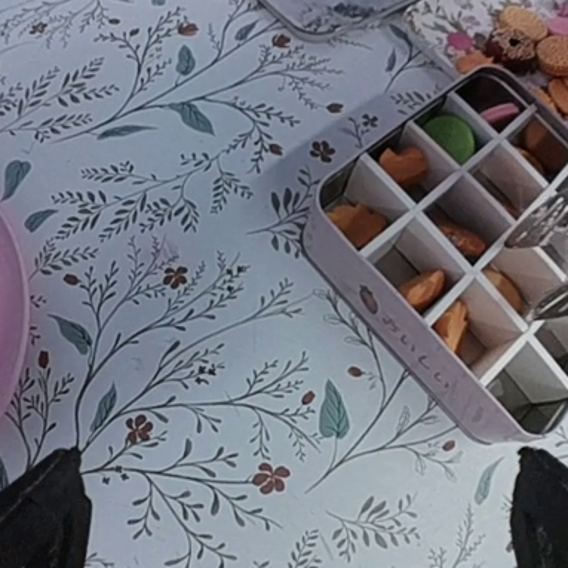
Q: Would you need to add to the round golden cookie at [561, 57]'s x-coordinate to reach the centre's x?
(1) yes
(2) no
A: 2
Q: Of left or right, which half of the picture contains the round golden cookie?
(1) left
(2) right
A: 2
